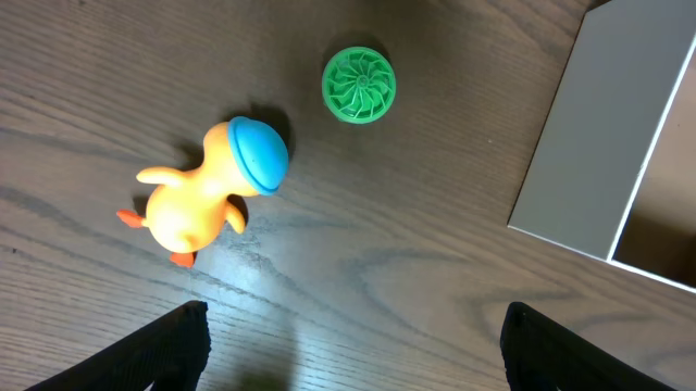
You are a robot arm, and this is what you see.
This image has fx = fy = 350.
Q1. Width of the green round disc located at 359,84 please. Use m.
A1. 0.051

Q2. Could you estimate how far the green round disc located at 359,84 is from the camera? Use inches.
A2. 9.4

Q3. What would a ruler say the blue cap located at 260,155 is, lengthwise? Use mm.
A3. 50

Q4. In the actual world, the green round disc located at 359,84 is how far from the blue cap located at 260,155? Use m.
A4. 0.083

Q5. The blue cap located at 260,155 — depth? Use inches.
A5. 8.5

